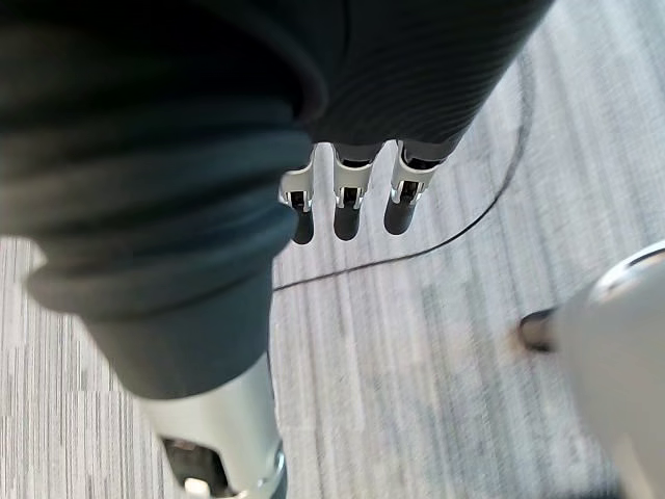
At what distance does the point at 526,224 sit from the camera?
19.75 inches

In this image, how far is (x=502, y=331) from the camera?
1.647 ft

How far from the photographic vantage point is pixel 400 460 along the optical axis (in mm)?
537

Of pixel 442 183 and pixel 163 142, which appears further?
pixel 442 183

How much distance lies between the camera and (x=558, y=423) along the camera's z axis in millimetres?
461

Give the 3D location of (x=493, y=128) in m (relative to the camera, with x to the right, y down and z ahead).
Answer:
(0.286, -0.227, 0.531)

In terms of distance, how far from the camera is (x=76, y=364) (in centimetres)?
89.6

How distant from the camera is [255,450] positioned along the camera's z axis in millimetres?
77

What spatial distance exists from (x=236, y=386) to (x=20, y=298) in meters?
1.425

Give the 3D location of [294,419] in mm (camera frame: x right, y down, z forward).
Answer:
(-59, 310, 616)

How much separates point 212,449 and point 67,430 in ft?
3.870

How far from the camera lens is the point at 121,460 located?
791 mm

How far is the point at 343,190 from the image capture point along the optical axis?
0.160 metres

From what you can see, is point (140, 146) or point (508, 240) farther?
point (508, 240)

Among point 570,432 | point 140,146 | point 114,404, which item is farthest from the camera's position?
point 114,404

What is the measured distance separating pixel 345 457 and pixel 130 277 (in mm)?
632

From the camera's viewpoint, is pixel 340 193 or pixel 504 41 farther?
pixel 340 193

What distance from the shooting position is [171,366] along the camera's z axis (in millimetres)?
62

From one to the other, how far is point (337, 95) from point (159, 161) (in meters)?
0.042

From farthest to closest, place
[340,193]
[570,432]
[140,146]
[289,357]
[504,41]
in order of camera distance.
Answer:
[289,357] > [570,432] > [340,193] > [504,41] > [140,146]

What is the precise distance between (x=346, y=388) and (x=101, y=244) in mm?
589

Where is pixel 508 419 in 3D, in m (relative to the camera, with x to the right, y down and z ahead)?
(0.287, 0.246, 0.487)

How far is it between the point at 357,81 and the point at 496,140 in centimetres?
56.7
